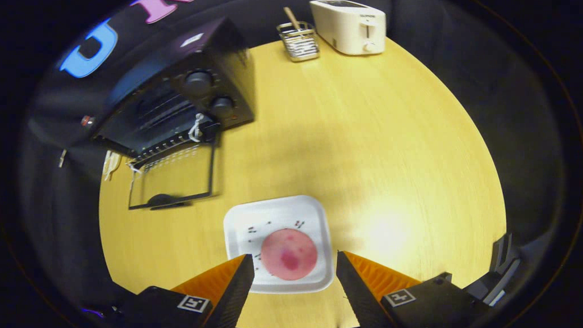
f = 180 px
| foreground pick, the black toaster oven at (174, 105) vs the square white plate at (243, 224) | The square white plate |
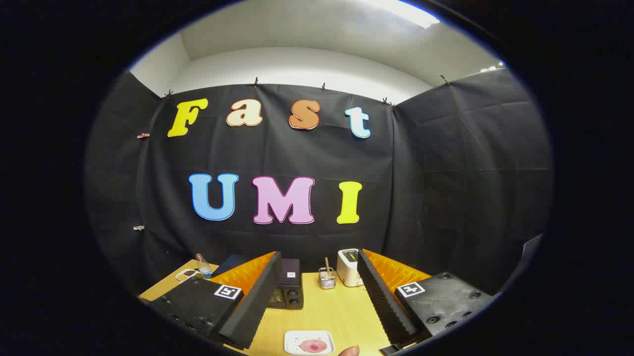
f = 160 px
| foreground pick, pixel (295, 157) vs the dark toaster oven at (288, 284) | The dark toaster oven at (288, 284) |
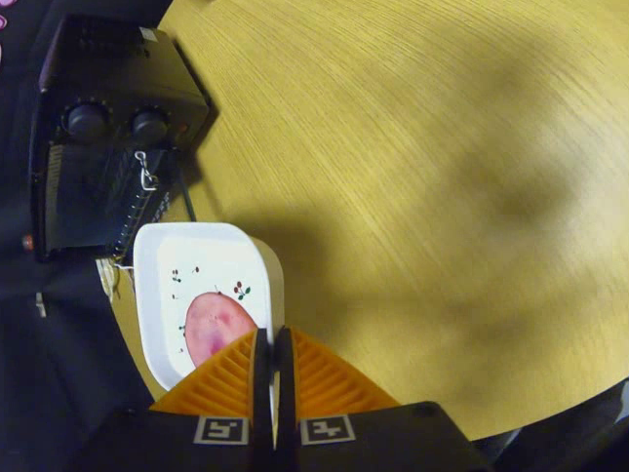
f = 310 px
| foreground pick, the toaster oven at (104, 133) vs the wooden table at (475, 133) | The wooden table |
